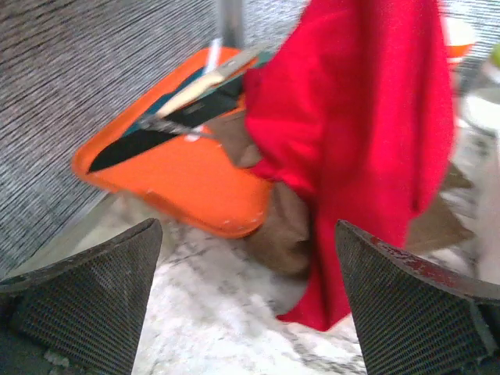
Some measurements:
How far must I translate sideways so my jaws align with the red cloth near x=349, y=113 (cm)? About 8.0 centimetres to the right, I think.
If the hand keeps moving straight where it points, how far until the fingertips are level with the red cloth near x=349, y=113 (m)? Around 0.105 metres to go.
